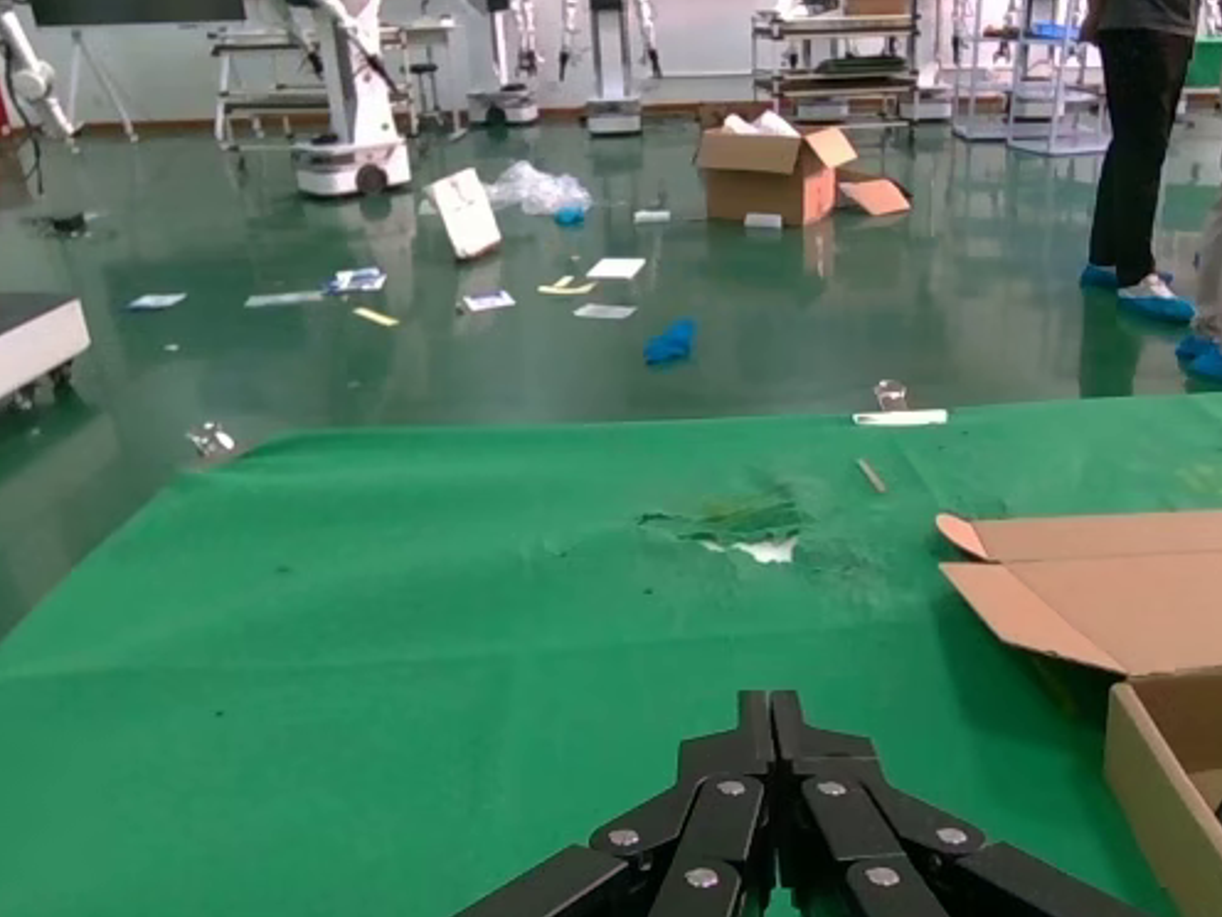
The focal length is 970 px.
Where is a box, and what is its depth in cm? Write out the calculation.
Position in the image: (755, 176)
Edges: (706, 179), (834, 177)
Span in the image = √((834 − 706)² + (179 − 177)²) = 128 px
Physical span ≈ 52.8 cm
Depth = focal length × physical span / span in the image = 970 × 52.8 / 128 = 400.1 cm
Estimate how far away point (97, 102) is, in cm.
547.9
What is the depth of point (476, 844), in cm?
41.4
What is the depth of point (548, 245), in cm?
383.0
